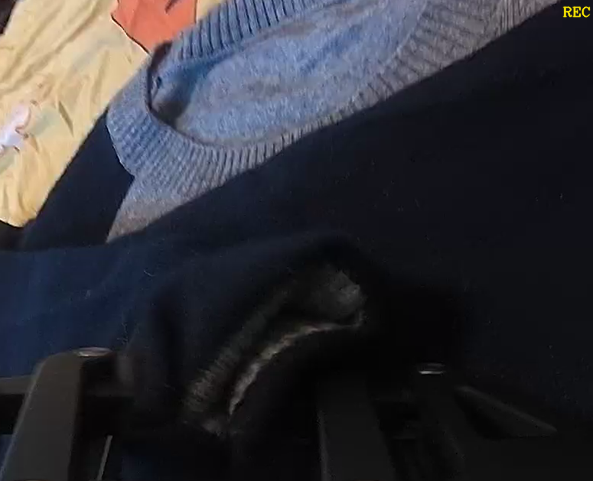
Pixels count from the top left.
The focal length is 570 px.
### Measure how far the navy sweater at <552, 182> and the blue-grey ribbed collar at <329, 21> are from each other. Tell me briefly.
Around 11.2 centimeters, point to point.

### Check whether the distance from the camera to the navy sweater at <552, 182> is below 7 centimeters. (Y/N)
N

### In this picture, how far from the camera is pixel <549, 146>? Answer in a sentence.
I'd say 12.9 centimeters.

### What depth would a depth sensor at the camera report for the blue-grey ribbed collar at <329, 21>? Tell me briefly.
Roughly 20.2 centimeters.

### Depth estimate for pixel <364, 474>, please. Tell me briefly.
About 6.5 centimeters.

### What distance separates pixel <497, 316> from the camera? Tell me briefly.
12.9 centimeters, roughly.

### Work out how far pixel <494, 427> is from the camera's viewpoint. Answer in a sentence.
I'd estimate 8.1 centimeters.

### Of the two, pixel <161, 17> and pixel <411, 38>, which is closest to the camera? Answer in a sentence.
Pixel <411, 38> is closer.

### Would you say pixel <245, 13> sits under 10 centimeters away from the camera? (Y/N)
N

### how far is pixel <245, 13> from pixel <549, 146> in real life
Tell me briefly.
Around 15.4 centimeters.

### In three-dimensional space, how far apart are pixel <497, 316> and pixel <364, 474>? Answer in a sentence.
My estimate is 7.5 centimeters.

